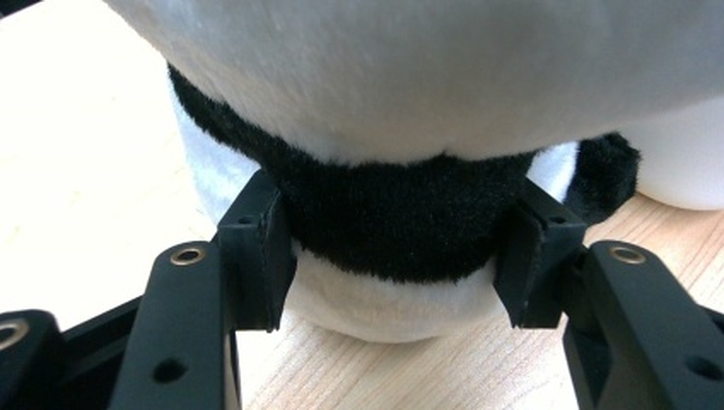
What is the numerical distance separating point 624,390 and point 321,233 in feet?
0.207

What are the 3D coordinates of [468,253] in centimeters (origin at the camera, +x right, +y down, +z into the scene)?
(2.6, 1.2, 8.9)

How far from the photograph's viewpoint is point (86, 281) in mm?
178

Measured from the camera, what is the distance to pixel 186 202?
0.198m

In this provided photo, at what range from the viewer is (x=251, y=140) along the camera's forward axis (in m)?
0.083

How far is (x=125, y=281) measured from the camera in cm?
17.6

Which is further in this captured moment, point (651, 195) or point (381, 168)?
point (651, 195)

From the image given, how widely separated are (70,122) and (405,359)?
257 millimetres

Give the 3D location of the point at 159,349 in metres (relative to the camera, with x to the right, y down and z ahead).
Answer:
(-0.029, 0.020, 0.052)

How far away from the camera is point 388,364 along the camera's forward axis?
146 millimetres

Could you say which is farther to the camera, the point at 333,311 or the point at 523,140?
the point at 333,311

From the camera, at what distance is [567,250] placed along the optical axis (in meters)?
0.078

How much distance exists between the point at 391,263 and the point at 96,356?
0.060 meters

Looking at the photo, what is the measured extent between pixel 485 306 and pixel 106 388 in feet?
0.291

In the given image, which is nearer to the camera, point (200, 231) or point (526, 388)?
point (526, 388)

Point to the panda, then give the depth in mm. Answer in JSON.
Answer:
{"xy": [402, 205], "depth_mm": 78}

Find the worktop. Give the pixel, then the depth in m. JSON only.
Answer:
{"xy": [94, 171], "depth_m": 0.216}

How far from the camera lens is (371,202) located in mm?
79

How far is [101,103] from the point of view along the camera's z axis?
0.816 ft
